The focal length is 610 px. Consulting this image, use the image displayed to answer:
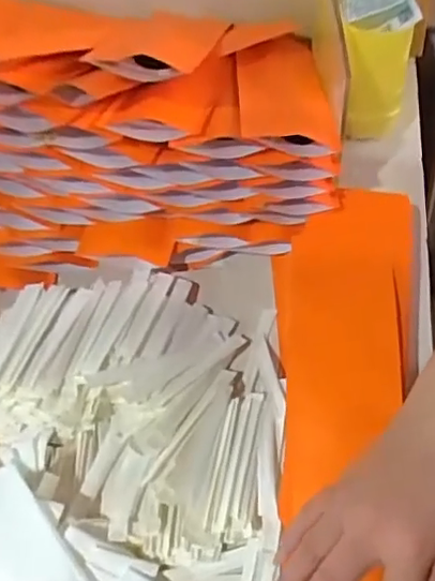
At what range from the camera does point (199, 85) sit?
0.490 meters

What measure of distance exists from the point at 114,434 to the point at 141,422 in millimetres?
26

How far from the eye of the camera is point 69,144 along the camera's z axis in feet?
1.654

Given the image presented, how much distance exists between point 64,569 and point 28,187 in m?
0.295

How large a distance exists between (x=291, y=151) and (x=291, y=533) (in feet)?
0.916

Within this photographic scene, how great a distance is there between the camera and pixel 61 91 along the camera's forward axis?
49.3 centimetres

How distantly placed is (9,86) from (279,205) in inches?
8.40

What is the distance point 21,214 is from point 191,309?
0.157 metres

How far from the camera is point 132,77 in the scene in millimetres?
473

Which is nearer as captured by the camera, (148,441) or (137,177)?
(148,441)

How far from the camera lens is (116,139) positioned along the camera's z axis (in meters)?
0.492

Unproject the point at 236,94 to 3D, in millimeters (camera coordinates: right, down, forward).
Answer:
(19, -164, 537)

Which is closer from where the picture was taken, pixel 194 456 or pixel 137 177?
pixel 194 456

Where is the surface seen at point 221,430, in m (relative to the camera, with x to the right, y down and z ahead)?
(0.004, 0.100, 0.433)

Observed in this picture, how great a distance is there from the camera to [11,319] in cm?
50.1

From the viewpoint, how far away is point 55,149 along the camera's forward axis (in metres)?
0.509

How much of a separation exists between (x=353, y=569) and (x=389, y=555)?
1.00 inches

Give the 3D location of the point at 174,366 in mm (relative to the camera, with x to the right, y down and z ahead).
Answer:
(-30, 58, 469)

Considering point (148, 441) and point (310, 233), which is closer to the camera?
point (148, 441)

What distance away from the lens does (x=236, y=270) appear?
545 mm

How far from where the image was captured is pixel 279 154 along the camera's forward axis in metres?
0.478
